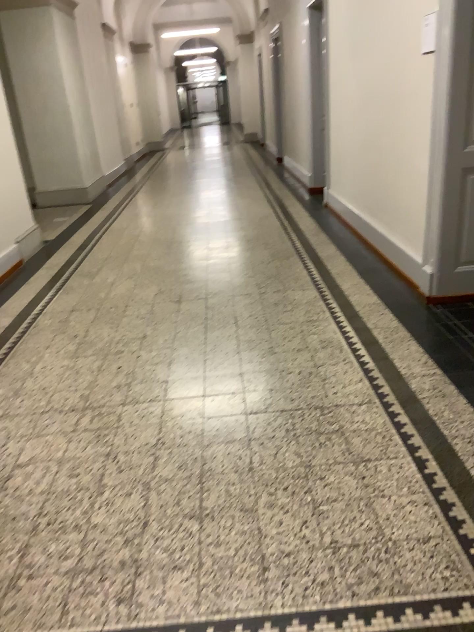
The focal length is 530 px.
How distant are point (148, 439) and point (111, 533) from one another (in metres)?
0.54

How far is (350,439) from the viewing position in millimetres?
2221

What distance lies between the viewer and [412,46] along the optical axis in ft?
11.0

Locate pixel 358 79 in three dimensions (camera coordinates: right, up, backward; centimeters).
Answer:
(108, 203, -463)

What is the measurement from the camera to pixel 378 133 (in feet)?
13.7

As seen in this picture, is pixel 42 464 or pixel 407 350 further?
pixel 407 350

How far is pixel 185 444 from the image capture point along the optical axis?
2.28 m

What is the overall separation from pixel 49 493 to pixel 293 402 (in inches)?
45.1

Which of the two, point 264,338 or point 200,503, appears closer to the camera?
point 200,503

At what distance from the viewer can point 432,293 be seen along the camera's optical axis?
132 inches

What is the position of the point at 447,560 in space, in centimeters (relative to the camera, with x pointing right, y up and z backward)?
(65, -77, -162)

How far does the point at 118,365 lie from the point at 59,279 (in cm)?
195

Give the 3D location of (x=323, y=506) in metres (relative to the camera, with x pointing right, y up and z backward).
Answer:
(0.31, -0.70, -1.87)

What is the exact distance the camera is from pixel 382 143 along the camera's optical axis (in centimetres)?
409

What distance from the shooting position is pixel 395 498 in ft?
6.17

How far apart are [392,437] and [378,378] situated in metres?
0.50

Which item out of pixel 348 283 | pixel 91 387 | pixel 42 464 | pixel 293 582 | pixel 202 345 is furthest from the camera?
pixel 348 283

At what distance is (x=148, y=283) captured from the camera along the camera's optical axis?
4.35m

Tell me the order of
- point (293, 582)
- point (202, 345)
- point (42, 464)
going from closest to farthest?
point (293, 582), point (42, 464), point (202, 345)

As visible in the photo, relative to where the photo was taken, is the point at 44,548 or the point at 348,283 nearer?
the point at 44,548

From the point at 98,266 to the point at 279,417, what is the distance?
3051mm

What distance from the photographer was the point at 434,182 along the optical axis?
3.14 metres

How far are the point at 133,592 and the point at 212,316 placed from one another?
2164mm
